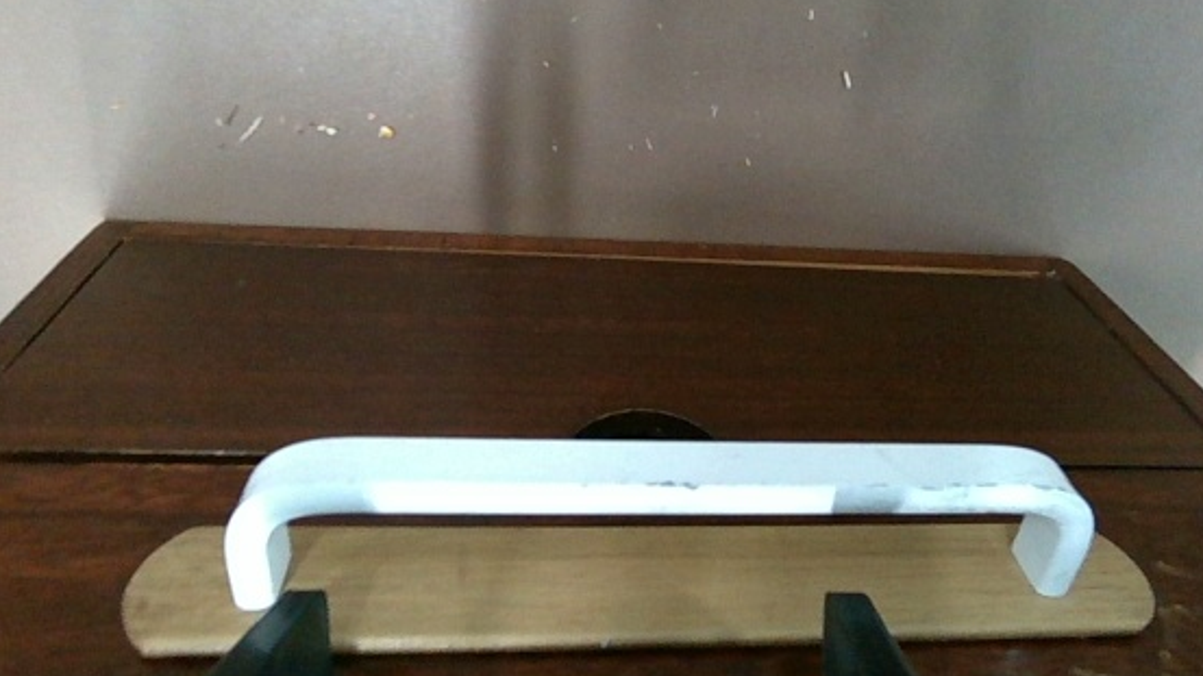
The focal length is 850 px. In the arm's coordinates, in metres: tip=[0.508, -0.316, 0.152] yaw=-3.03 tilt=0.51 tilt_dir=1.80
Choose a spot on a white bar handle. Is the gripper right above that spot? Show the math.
White bar handle: pixel (645, 477)
Spot straight below the gripper: (576, 627)
Gap right in the picture ≈ 0.014 m
Gap up in the picture ≈ 0.036 m
Picture right, in the arm's axes = (cos(yaw), sin(yaw)) = (cos(-3.03), sin(-3.03)) = (-0.994, -0.111)
Picture up, in the arm's axes = (-sin(yaw), cos(yaw)) = (0.111, -0.994)
Move = gap right × picture right + gap up × picture up = 0.014 × (-0.994, -0.111) + 0.036 × (0.111, -0.994) = (-0.010, -0.037) m
Goal = tip + move = (0.508, -0.316) + (-0.010, -0.037) = (0.498, -0.353) m
Distance to move = √((-0.010)² + (-0.037)²) = 0.038 m
Lined up (within 0.02 m)? 0.038 ≥ 0.02, so no
